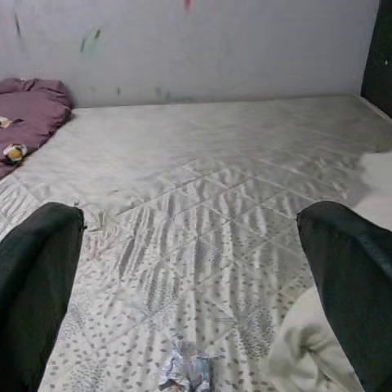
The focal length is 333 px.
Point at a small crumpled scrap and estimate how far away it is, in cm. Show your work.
Pixel: (186, 367)
Opposite edges: (163, 365), (211, 365)
Apparent span = 211 - 163 = 48 px
Physical span ≈ 6.6 cm
Depth = focal length · physical span / apparent span = 333 · 6.6 / 48 = 45.8 cm
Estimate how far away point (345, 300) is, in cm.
8.0
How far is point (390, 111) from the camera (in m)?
1.10
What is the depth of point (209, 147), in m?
1.04
